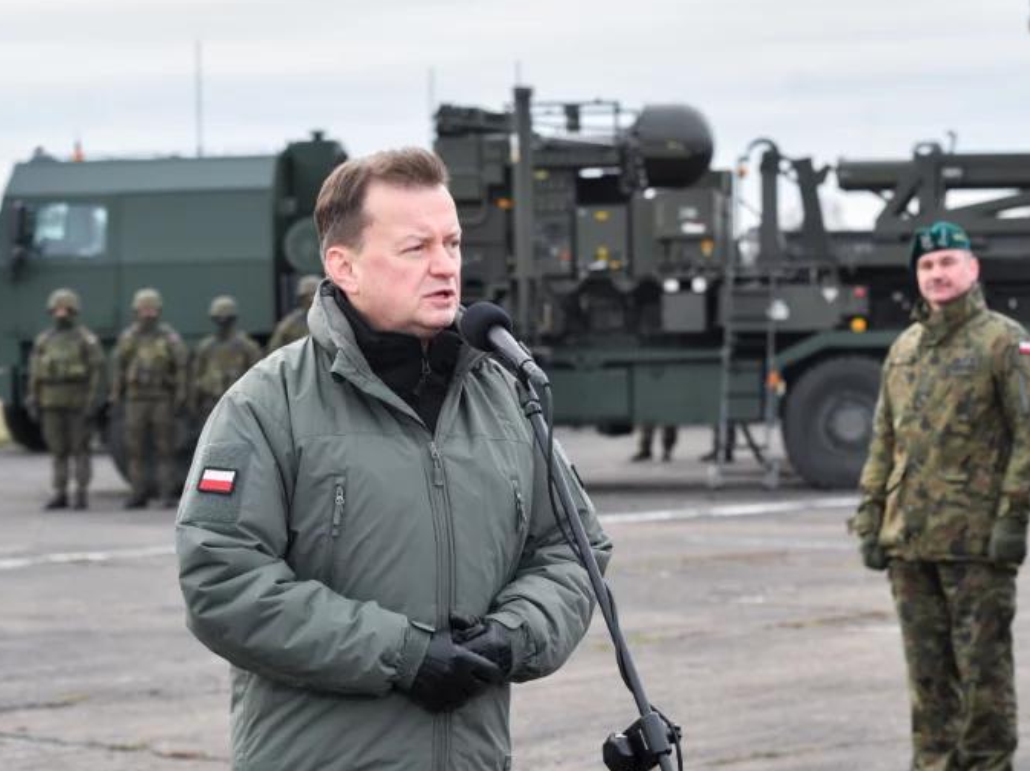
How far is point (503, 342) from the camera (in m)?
4.059
